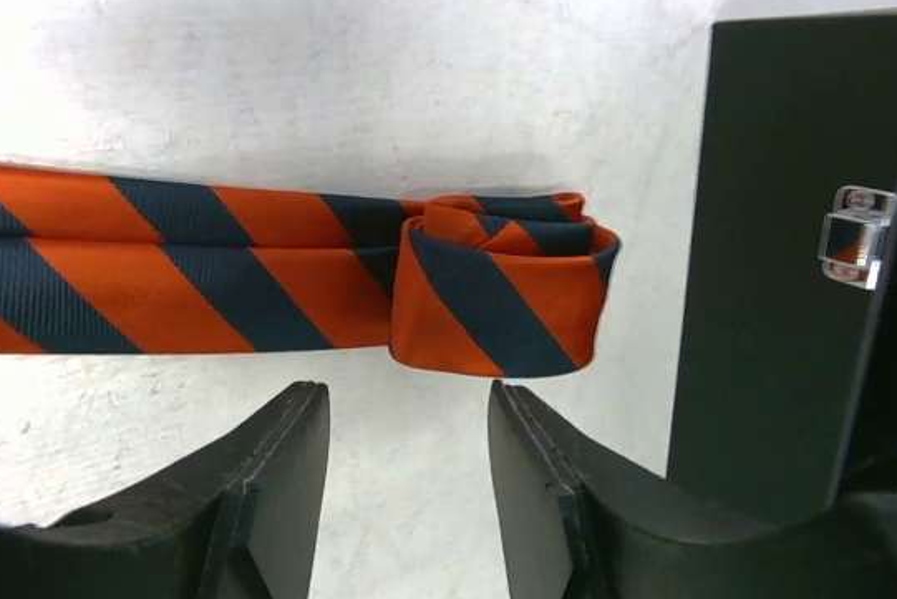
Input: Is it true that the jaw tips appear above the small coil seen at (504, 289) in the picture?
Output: no
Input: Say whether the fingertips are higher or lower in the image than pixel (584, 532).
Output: higher
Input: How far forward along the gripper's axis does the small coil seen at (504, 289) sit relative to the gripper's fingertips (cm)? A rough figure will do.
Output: 4
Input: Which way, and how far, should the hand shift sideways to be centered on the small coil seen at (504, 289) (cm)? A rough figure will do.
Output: right by 3
